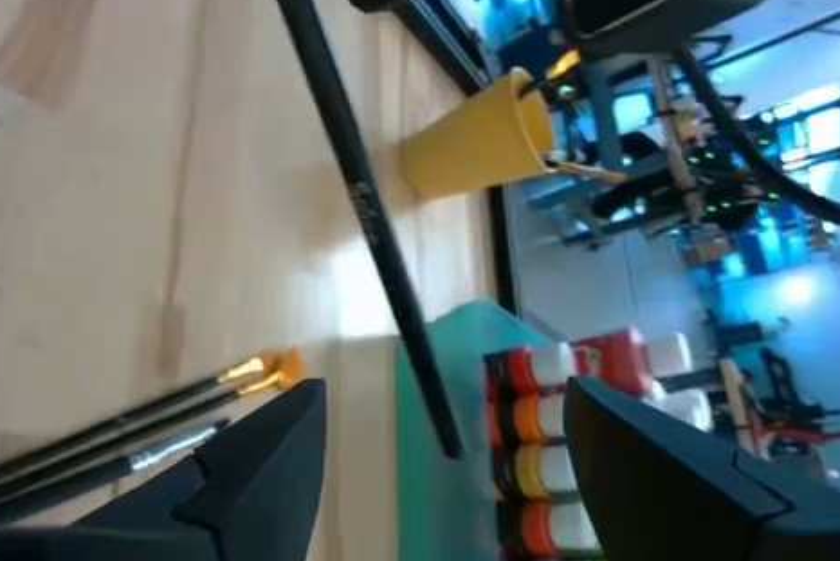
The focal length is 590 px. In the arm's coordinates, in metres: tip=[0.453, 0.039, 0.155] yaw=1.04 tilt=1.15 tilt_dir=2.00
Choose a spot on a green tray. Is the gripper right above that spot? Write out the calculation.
Green tray: at (449, 547)
Where the gripper would land: (50, 499)
Gap right in the image ~ 0.210 m
Gap up in the image ~ 0.000 m
Image right, in the arm's axes = (cos(yaw), sin(yaw)) = (cos(1.04), sin(1.04)) = (0.506, 0.862)
Image up, in the arm's axes = (-sin(yaw), cos(yaw)) = (-0.862, 0.506)
Move = gap right * image right + gap up * image up = 0.210 * (0.506, 0.862) + 0.000 * (-0.862, 0.506) = (0.106, 0.181) m
Target = tip + move = (0.453, 0.039) + (0.106, 0.181) = (0.559, 0.220) m
Length of the move = sqrt(0.106**2 + 0.181**2) = 0.210 m
Lined up (within 0.02 m)? 0.210 >= 0.02, so no
